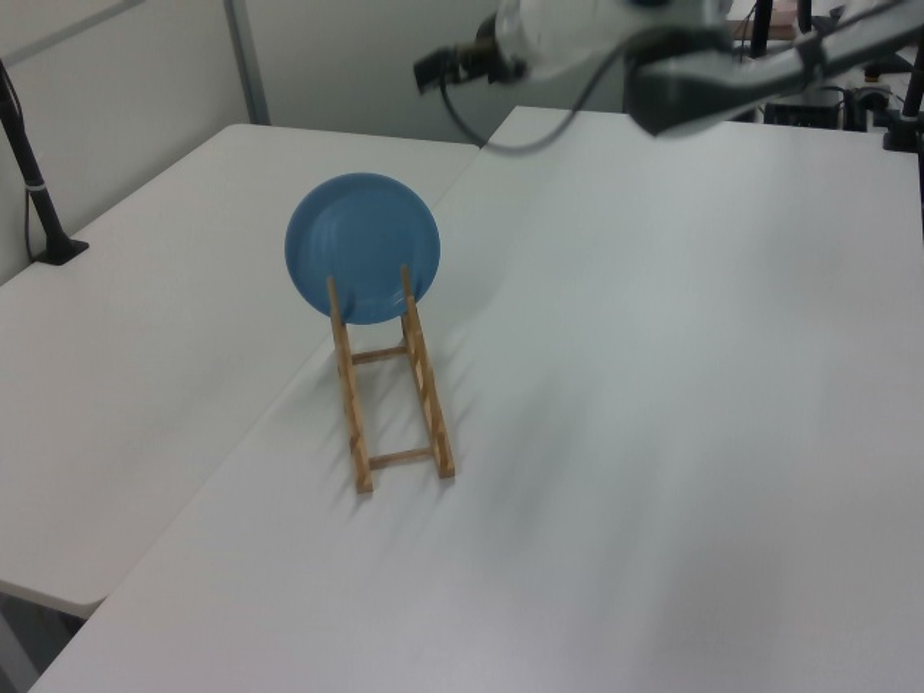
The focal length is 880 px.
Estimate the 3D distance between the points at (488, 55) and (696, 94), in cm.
21.5
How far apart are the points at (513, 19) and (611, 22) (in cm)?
13.0
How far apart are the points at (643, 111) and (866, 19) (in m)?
0.202
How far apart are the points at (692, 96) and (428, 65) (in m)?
0.284
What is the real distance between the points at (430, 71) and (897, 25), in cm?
43.9
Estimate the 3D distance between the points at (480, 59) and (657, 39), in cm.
19.1
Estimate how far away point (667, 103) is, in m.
0.796
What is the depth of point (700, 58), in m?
0.785
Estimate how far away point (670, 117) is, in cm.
79.8
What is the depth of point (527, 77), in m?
0.855
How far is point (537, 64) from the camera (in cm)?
82.2
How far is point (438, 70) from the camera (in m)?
0.910
